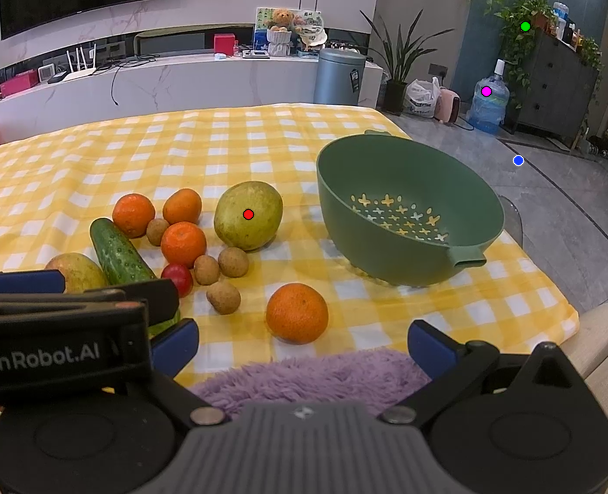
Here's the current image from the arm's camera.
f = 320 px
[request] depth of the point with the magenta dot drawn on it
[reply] 184.3 cm
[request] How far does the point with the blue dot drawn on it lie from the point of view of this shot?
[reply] 174.0 cm
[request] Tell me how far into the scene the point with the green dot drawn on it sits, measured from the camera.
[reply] 159.3 cm
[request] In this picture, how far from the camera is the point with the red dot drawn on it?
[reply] 27.8 cm
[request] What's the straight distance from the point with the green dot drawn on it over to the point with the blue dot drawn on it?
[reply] 113.0 cm
